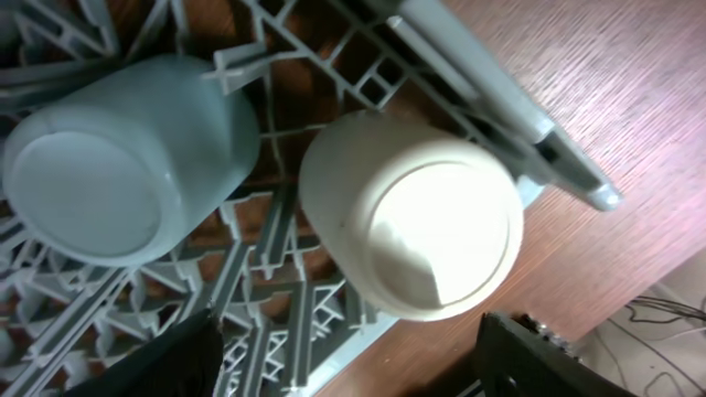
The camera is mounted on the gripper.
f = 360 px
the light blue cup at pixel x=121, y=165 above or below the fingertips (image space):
Above.
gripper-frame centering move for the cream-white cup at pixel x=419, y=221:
Right 2 cm / up 2 cm.
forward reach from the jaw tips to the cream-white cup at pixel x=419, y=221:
2 cm.
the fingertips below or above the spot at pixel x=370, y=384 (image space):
Above.
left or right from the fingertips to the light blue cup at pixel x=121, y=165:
Left.
